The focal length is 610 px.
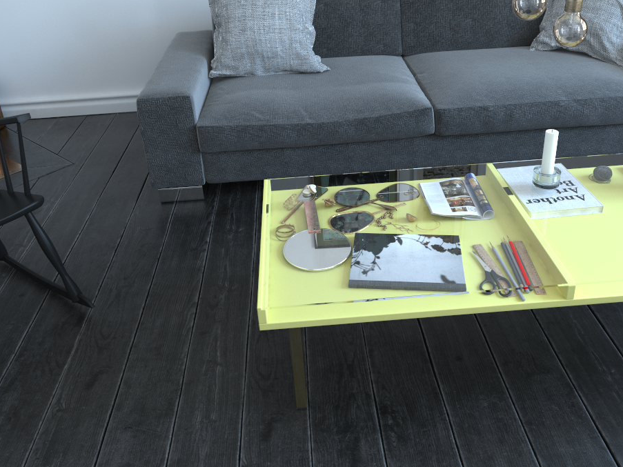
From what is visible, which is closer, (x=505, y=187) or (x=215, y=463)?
(x=215, y=463)

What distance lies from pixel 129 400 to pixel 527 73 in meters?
2.00

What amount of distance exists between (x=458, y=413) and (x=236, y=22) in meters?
1.88

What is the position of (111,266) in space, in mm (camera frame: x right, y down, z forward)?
(-719, 116, 2224)

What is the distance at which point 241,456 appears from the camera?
5.04 ft

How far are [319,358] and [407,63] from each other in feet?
5.59

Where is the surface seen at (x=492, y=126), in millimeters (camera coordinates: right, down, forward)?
(731, -428, 2404)

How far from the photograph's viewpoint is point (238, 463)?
1523 mm

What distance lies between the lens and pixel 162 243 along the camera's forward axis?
2332mm

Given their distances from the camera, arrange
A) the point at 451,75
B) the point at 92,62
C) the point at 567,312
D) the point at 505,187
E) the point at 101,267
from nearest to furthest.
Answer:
the point at 567,312 < the point at 101,267 < the point at 451,75 < the point at 92,62 < the point at 505,187

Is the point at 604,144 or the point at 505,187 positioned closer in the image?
the point at 604,144

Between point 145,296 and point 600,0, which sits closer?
point 145,296

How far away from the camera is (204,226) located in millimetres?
2412

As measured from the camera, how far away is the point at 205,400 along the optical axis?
1.68 meters

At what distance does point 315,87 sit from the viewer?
259 centimetres

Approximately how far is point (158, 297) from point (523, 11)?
4.69 feet

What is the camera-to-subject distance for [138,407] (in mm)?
1680

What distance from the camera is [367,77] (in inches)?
104

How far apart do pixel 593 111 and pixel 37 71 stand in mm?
2906

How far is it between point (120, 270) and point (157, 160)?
500 millimetres

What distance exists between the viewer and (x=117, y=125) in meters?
3.37

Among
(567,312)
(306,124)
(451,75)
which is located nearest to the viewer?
(567,312)

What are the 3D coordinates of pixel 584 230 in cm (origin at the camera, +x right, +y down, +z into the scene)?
(490, -7, 1091)
